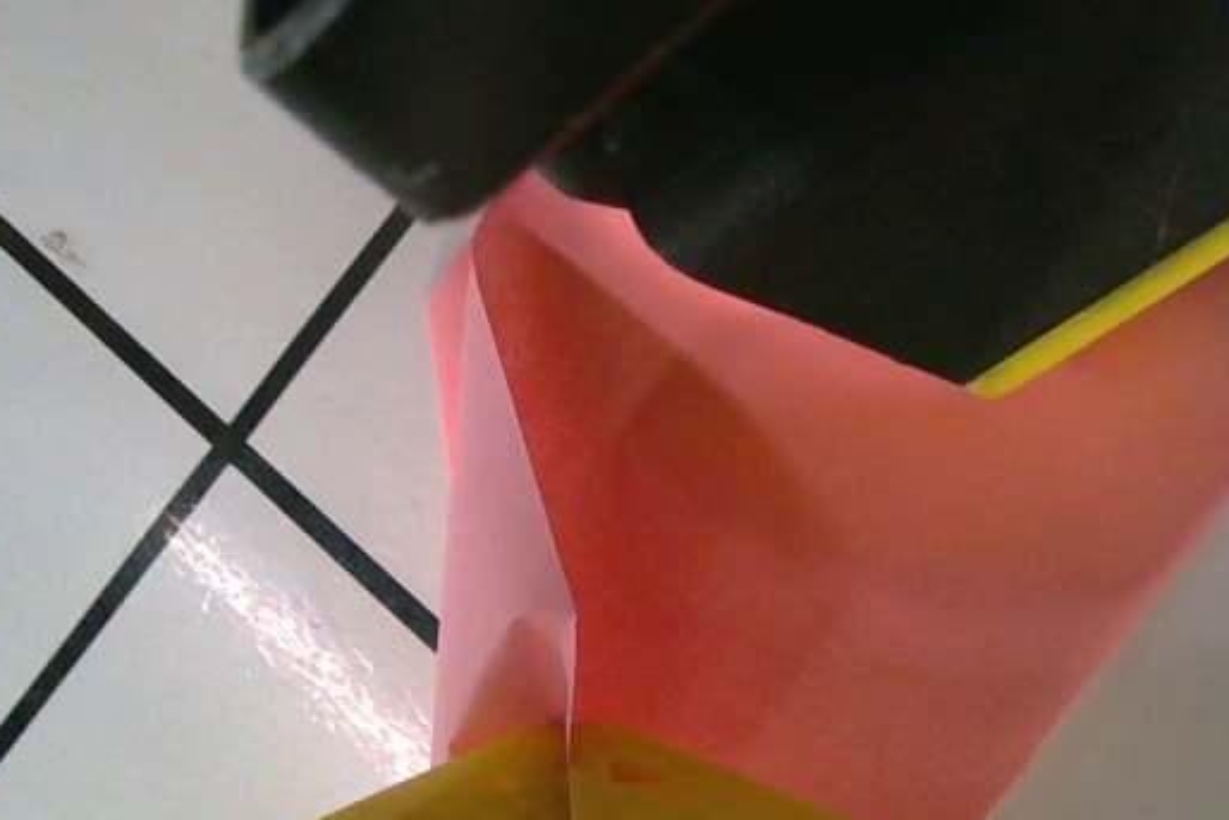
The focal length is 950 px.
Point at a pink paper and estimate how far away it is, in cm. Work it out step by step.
Position in the image: (850, 574)
Opposite edges: (456, 503), (1192, 542)
Apparent span = √((1192 − 456)² + (542 − 503)²) = 737 px
True span ≈ 9.4 cm
Depth = focal length × true span ÷ apparent span = 950 × 9.4 ÷ 737 = 12.1 cm
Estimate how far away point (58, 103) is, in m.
0.152
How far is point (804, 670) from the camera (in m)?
0.124
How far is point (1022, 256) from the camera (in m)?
0.078
